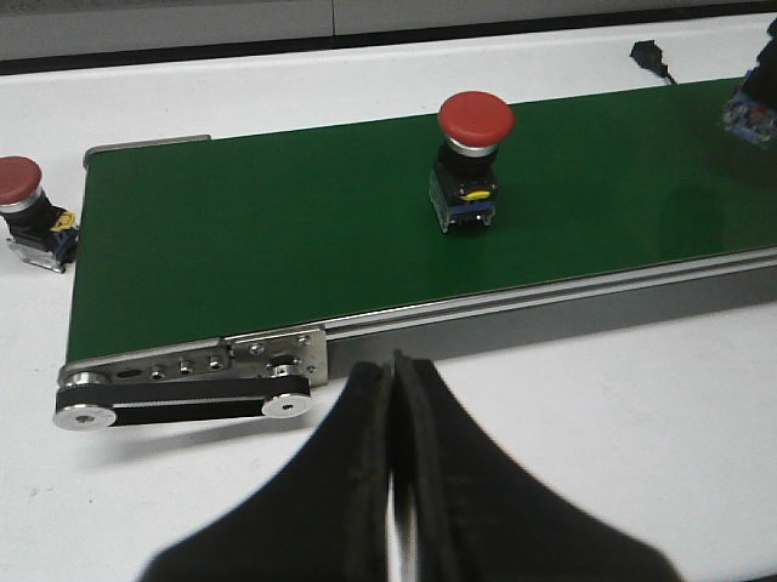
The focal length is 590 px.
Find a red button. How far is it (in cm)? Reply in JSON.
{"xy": [476, 118], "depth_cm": 29.6}
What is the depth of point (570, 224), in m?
0.36
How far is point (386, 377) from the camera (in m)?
0.11
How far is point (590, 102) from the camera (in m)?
0.42
